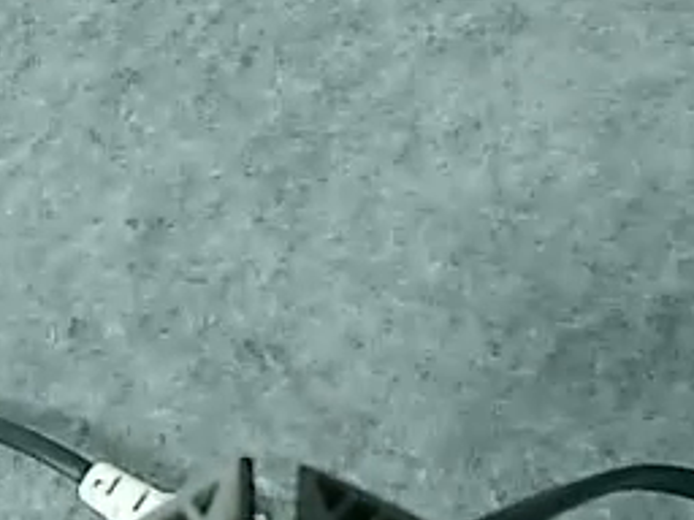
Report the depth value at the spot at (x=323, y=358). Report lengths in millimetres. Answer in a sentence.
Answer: In this image, the depth of the spot at (x=323, y=358) is roughly 233 millimetres.
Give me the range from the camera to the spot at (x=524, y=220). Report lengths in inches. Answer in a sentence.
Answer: In camera coordinates, the spot at (x=524, y=220) has a depth of 8.8 inches.
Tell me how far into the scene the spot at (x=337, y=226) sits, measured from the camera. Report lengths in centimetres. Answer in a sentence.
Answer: The spot at (x=337, y=226) has a depth from the camera of 23.5 centimetres.
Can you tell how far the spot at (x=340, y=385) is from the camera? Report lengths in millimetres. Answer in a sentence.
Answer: Relative to the camera, the spot at (x=340, y=385) sits at a depth of 231 millimetres.
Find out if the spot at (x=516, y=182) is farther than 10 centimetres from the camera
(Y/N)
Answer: Y
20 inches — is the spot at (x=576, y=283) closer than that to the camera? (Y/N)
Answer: Y
